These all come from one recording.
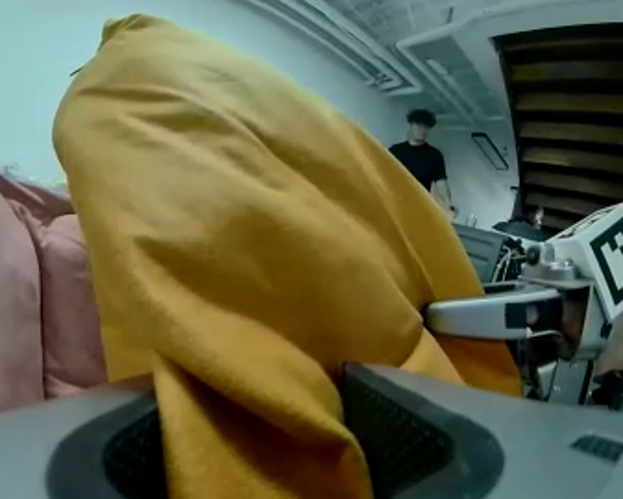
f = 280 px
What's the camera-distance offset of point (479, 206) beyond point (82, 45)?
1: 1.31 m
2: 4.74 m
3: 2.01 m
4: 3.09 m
4
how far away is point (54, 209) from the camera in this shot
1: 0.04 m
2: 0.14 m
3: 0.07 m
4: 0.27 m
4
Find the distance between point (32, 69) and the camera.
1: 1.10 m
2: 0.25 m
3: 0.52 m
1
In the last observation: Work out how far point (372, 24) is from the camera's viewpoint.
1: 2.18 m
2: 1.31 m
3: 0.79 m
1
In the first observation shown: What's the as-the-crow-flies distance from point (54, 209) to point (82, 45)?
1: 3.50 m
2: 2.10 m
2
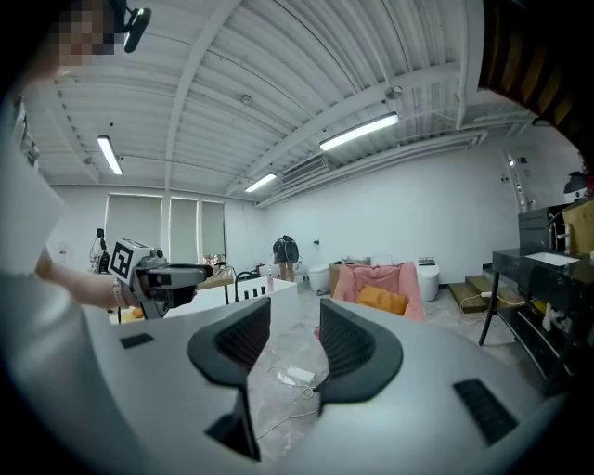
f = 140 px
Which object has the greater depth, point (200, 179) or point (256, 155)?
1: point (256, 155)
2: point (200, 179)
2
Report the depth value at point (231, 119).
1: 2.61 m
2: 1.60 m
2
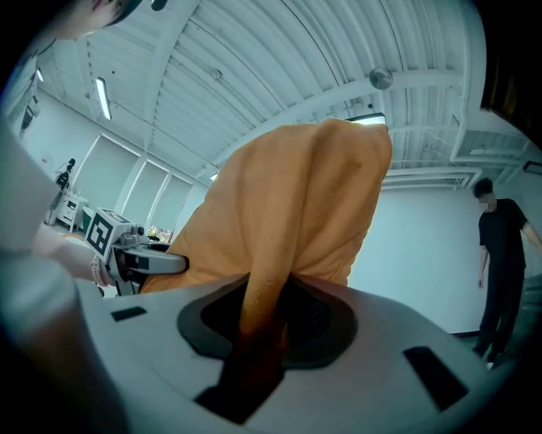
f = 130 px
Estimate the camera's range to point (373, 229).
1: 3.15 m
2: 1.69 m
2
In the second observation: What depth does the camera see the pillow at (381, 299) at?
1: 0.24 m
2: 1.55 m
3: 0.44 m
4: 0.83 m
4
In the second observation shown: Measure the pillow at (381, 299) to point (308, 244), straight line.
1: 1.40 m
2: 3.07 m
2
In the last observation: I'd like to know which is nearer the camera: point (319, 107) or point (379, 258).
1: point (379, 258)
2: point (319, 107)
2
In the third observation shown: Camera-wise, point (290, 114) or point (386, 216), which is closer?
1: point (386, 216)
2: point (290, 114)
2
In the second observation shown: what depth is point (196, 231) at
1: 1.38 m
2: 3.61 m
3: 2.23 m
2
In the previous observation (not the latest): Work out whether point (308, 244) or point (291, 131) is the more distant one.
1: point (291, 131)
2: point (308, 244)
2
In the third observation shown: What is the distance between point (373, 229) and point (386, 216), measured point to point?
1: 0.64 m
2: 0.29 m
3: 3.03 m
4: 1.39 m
2
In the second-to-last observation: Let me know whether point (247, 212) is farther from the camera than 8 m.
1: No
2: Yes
1
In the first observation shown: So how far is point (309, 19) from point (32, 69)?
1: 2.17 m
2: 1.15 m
1
